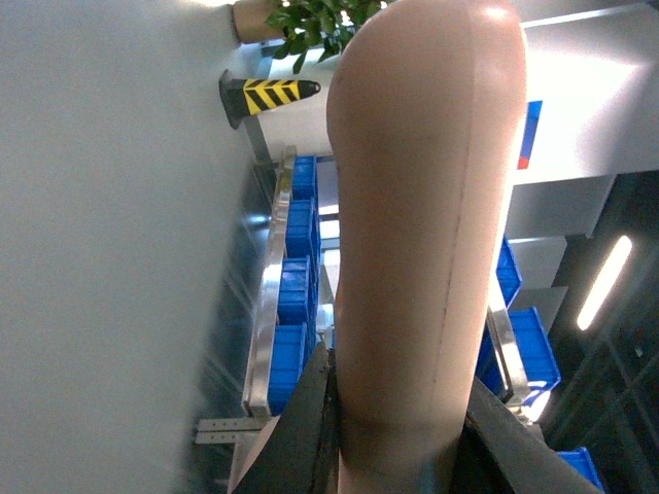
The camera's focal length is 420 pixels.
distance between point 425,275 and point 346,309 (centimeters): 1.6
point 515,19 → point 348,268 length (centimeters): 4.5
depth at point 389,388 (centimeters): 7.1
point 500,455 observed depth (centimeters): 6.2
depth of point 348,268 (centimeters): 6.9
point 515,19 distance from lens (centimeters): 6.1
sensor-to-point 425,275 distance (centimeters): 6.3
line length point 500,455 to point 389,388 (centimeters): 1.9
